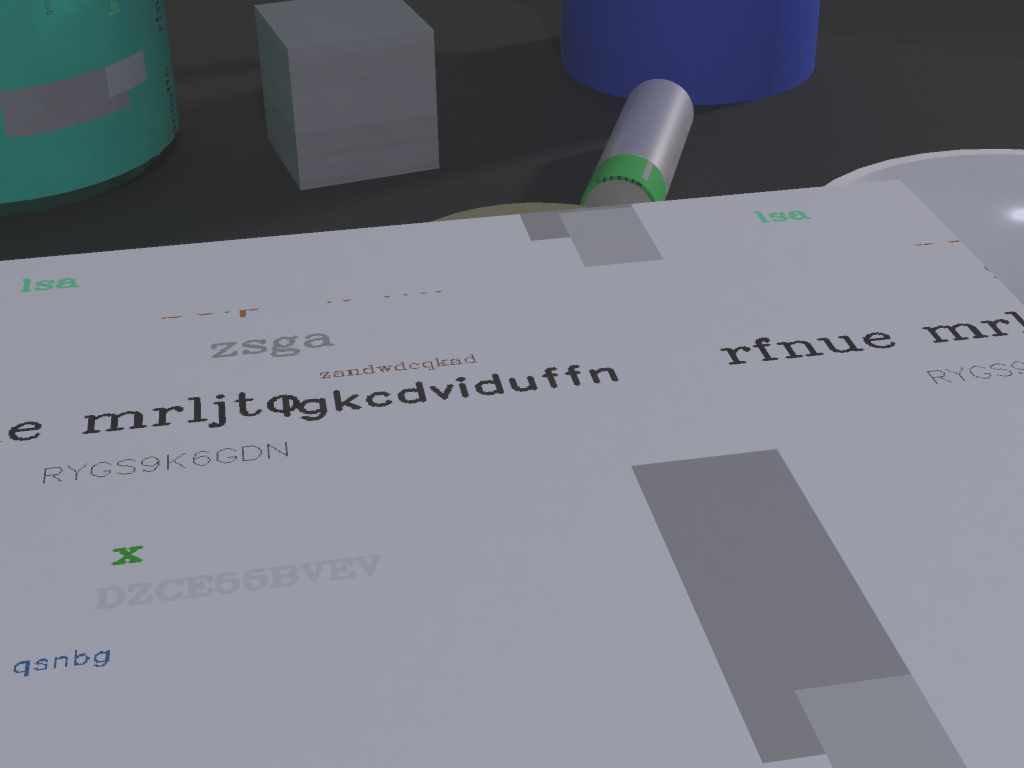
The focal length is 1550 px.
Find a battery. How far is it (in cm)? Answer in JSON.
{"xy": [642, 147], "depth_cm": 36.9}
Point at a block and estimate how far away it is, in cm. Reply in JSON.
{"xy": [348, 89], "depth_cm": 38.6}
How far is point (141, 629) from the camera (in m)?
0.155
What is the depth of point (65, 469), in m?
0.179
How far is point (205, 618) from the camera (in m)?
0.156
